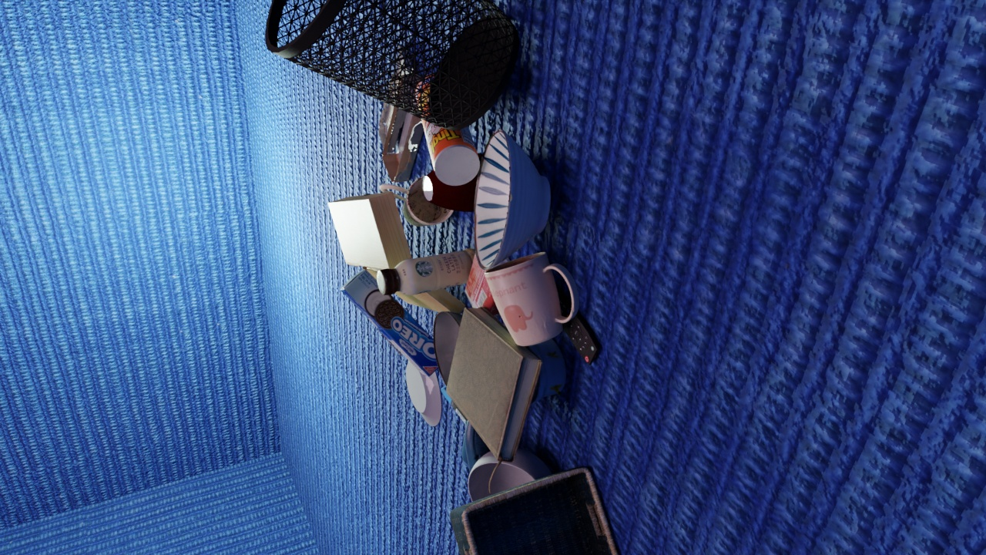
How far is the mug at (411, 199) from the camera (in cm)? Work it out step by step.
Opposite edges: (379, 187), (452, 213)
Physical size across the view ≈ 13.1 cm
Size in pixels = √((452 - 379)² + (213 - 187)²) = 77 px
Focal length ≈ 710 px
Distance from the camera = focal length × physical size / size in pixels = 710 × 13.1 / 77 = 120.8 cm
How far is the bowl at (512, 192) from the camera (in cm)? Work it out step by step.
Opposite edges: (498, 130), (498, 265)
Physical size across the view ≈ 17.1 cm
Size in pixels = 265 - 130 = 135 px
Distance from the camera = focal length × physical size / size in pixels = 710 × 17.1 / 135 = 89.9 cm
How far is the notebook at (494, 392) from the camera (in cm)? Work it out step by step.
Opposite edges: (479, 308), (484, 497)
Physical size across the view ≈ 26.3 cm
Size in pixels = √((484 - 479)² + (497 - 308)²) = 189 px
Distance from the camera = focal length × physical size / size in pixels = 710 × 26.3 / 189 = 98.8 cm
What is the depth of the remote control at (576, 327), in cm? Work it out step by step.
Opposite edges: (556, 283), (599, 353)
Physical size across the view ≈ 10.5 cm
Size in pixels = √((599 - 556)² + (353 - 283)²) = 82 px
Distance from the camera = focal length × physical size / size in pixels = 710 × 10.5 / 82 = 90.9 cm
